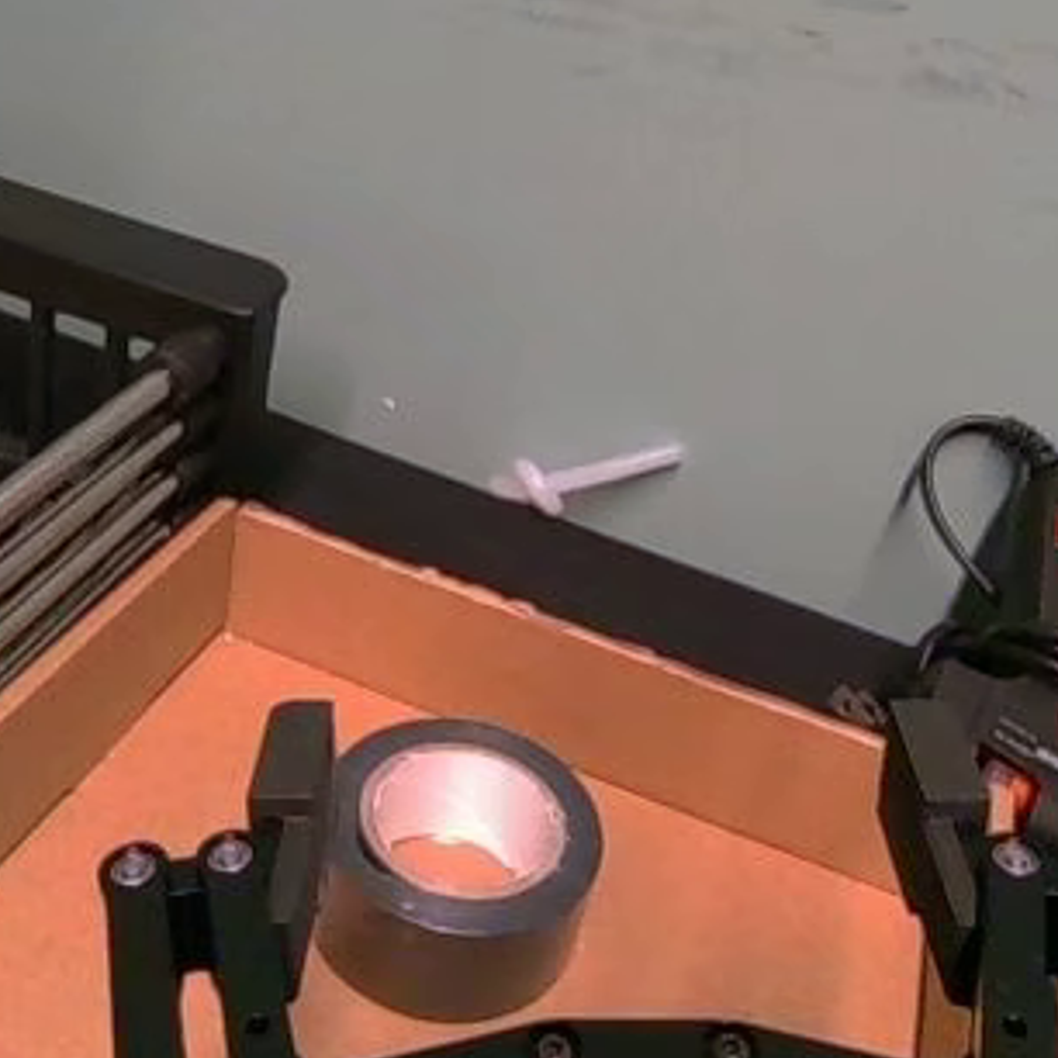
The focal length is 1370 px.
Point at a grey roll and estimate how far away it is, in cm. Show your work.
Location: (444, 956)
Edge pixels: (445, 1017), (478, 725)
Span in the image = sqrt((478 - 445)^2 + (1017 - 725)^2) = 294 px
Real span: about 6.1 cm
Distance from the camera = focal length * real span / span in the image = 1370 * 6.1 / 294 = 28.4 cm
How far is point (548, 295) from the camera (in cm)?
42.6
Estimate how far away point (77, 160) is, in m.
0.47
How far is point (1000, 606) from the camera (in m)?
0.35
